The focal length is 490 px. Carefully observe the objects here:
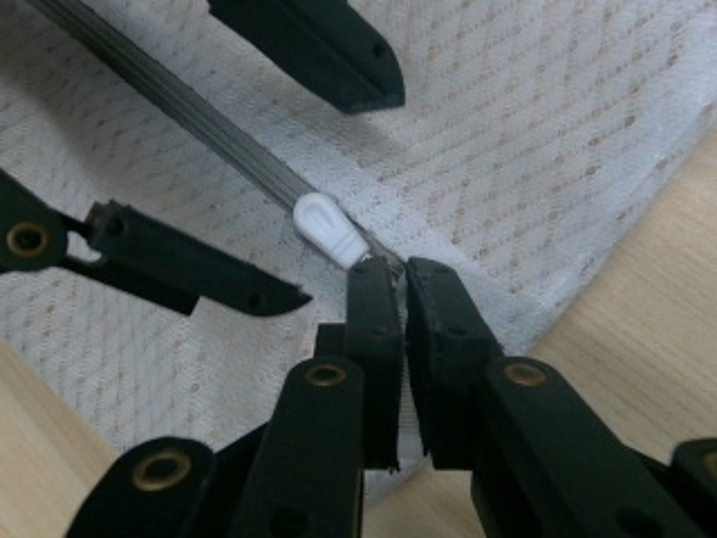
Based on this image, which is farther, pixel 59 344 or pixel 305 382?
pixel 59 344

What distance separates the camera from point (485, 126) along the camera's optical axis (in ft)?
0.367

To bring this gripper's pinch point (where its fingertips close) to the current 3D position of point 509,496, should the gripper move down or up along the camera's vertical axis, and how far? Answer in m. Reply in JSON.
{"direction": "down", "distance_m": 0.020}

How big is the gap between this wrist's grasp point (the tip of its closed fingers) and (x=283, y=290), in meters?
0.025

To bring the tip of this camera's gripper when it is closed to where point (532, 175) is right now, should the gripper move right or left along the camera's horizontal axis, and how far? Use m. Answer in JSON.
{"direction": "right", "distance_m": 0.031}

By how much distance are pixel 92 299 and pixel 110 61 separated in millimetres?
67

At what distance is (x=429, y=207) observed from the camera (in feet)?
0.371

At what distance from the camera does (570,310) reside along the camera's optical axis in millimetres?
107

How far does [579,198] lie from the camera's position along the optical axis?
0.105m

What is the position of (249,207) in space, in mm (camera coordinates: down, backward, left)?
(-16, -123, 27)

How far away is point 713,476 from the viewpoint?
0.048 meters

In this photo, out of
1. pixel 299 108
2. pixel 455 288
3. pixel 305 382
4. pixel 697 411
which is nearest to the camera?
pixel 305 382

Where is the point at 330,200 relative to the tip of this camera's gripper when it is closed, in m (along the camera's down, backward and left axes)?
(-0.022, -0.001, 0.015)

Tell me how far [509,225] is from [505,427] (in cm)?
6.4

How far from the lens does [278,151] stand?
0.123m

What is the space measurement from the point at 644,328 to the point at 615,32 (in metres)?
0.065

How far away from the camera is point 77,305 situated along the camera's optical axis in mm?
131

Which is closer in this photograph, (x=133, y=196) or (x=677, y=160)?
(x=677, y=160)

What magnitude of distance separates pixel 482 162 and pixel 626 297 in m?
0.043

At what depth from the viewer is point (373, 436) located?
2.64 inches

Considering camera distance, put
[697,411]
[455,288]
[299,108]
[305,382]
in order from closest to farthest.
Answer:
[305,382] < [455,288] < [697,411] < [299,108]

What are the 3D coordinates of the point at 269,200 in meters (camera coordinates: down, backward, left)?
(-0.017, -0.122, 0.022)

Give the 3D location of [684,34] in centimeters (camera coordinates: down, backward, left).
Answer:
(-5.0, -10.2, -6.9)

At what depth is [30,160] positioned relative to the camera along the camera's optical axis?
13.7 cm

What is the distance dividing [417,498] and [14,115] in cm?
15.2

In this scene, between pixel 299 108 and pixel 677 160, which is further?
pixel 299 108

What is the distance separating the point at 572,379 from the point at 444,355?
5.8 centimetres
